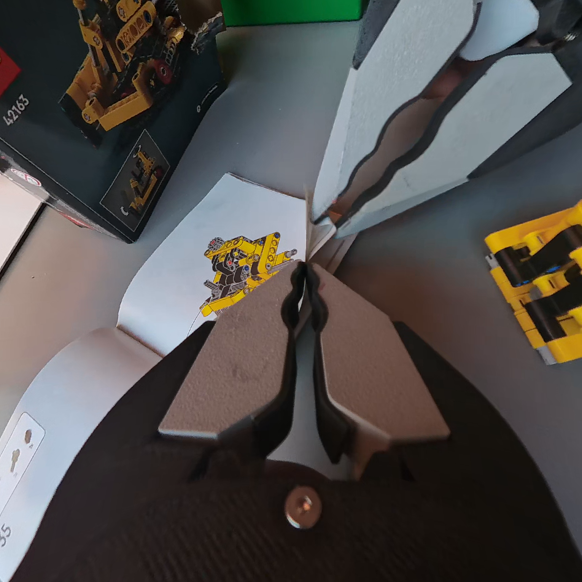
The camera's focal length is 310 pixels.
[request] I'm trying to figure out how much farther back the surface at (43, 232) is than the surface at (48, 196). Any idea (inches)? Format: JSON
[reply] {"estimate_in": 2.6}
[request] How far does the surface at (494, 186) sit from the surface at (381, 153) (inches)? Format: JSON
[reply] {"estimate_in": 2.7}
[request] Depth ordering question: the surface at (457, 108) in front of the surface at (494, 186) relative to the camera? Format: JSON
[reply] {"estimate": true}
